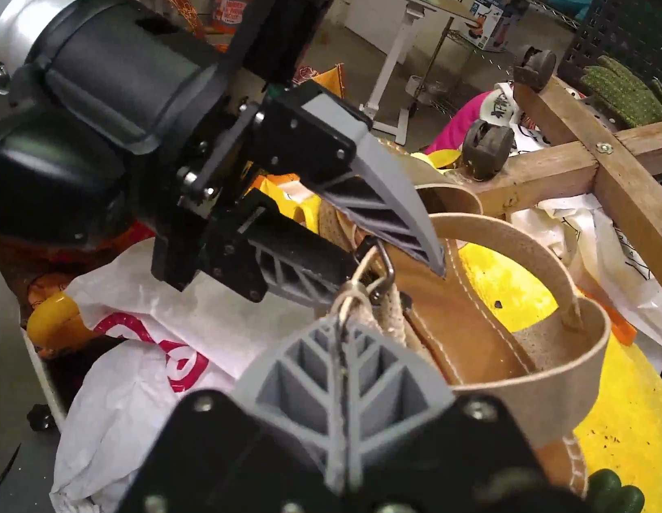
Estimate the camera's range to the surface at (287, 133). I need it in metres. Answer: Its depth is about 0.128 metres.
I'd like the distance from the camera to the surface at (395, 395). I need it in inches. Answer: It's about 3.4 inches away.
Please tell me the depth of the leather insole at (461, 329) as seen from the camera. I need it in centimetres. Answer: Around 19.5 centimetres.
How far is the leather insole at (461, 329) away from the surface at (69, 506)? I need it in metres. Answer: roughly 0.258 metres
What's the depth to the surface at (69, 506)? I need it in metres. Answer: Its depth is about 0.220 metres.
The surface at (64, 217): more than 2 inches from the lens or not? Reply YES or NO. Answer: YES
